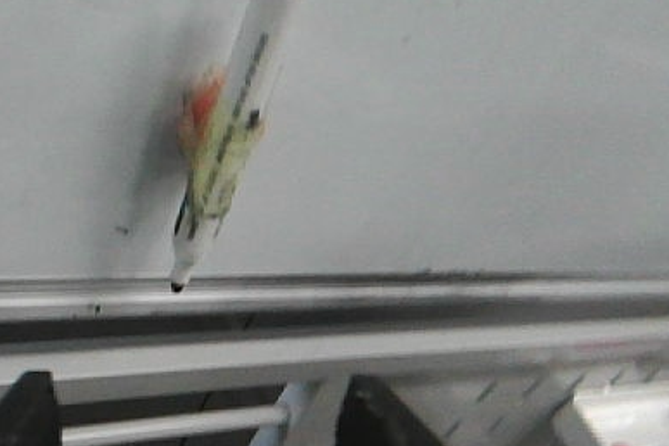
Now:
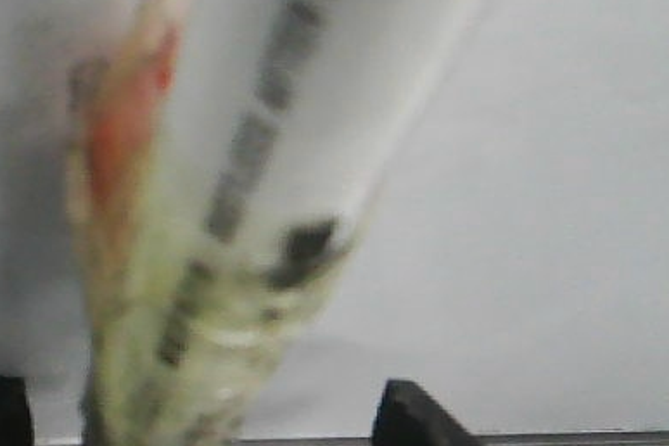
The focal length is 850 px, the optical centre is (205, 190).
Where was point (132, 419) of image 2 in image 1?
[205, 188]
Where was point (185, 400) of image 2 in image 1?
[222, 175]
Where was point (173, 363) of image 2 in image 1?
[220, 160]
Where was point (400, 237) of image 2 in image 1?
[270, 153]
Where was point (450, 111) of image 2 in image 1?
[281, 102]
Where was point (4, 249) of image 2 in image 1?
[143, 162]
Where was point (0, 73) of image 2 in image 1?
[158, 96]
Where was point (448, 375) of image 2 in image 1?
[296, 231]
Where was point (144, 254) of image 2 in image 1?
[214, 129]
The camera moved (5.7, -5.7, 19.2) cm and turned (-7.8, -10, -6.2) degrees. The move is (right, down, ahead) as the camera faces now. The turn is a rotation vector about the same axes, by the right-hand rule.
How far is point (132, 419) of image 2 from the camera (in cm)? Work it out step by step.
Same point in image 1: (205, 188)
Lens distortion: small
Corrected for the turn = (205, 188) rotated by (7.8, 10, 6.2) degrees = (362, 79)
Parallax in y = 79 − 419 = -340 px
Pixels from centre = 79 − 190 = -111 px
Depth = (focal length × move down − pixels from centre × move ahead) / parallax = (850 × (-5.7) − (-111) × 19.2) / (-340) = (-4845 − (-2131.2)) / (-340) = -2713.8 / (-340) = 8.0 cm
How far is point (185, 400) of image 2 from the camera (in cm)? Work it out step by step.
Same point in image 1: (222, 175)
Lens distortion: small
Corrected for the turn = (222, 175) rotated by (7.8, 10, 6.2) degrees = (381, 67)
Parallax in y = 67 − 400 = -333 px
Pixels from centre = 67 − 190 = -123 px
Depth = (focal length × move down − pixels from centre × move ahead) / parallax = (850 × (-5.7) − (-123) × 19.2) / (-333) = (-4845 − (-2361.6)) / (-333) = -2483.4 / (-333) = 7.5 cm
